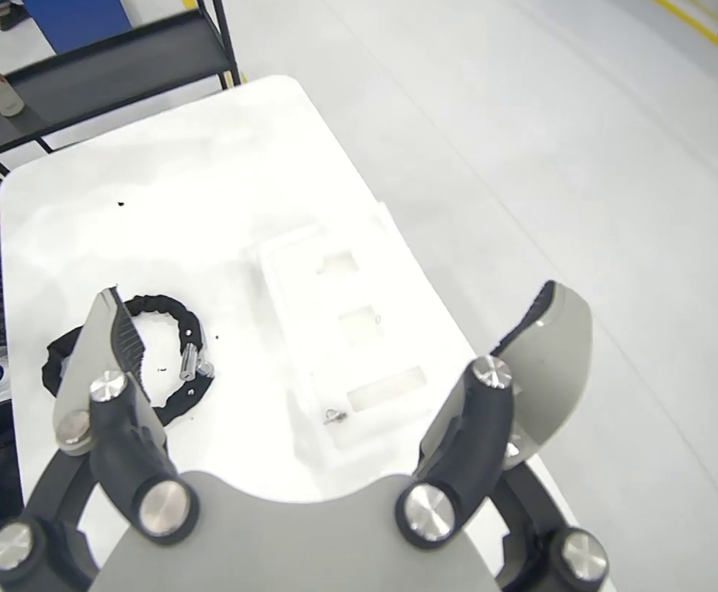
Operator: Please report the distance between the lens and pixel (486, 68). Use a full sentence.
Robot: The camera is separated from pixel (486, 68) by 1616 millimetres.
Operator: Give the depth of the black shelf cart at (93, 70) relative to the camera. Use a full sentence.
Robot: The distance between the camera and the black shelf cart at (93, 70) comes out to 903 millimetres.
Operator: Tell me the distance from the viewpoint to pixel (359, 73). Use a full sentence.
Robot: Along the camera's viewing axis, pixel (359, 73) is 1551 millimetres out.
Operator: what depth is the key at (334, 417) at
Use a full sentence.
Robot: The z-distance from the camera to the key at (334, 417) is 411 millimetres.
